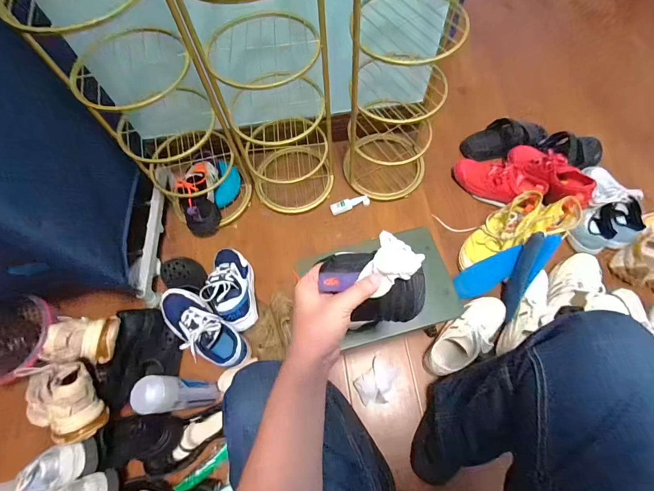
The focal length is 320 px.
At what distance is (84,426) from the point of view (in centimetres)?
69.3

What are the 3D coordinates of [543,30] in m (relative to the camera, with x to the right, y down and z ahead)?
(0.869, -0.863, 1.300)

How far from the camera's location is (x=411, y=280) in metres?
0.373

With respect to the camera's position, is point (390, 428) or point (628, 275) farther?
point (628, 275)

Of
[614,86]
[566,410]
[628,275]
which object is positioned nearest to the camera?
[566,410]

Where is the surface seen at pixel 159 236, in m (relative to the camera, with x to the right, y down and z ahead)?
(-0.493, -0.027, 0.952)

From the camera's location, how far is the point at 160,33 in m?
0.684

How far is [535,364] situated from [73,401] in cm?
85.9

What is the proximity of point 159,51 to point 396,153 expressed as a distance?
63.3 cm

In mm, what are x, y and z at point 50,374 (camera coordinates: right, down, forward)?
(-603, 282, 707)

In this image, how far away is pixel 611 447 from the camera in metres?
0.374

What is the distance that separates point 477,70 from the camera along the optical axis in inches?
46.96

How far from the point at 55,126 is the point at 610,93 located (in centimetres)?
177.7

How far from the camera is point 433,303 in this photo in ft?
2.229

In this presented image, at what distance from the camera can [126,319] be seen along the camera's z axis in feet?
2.552

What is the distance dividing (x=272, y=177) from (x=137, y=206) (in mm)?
383

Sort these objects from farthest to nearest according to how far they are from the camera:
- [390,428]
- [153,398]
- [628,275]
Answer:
[628,275] → [390,428] → [153,398]

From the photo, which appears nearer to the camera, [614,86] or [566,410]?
[566,410]

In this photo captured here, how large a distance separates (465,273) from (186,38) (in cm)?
85.5

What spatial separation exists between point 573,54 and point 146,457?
1932mm

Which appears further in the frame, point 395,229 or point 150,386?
point 395,229

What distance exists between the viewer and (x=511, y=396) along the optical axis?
483 mm

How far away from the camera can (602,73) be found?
1.252 meters
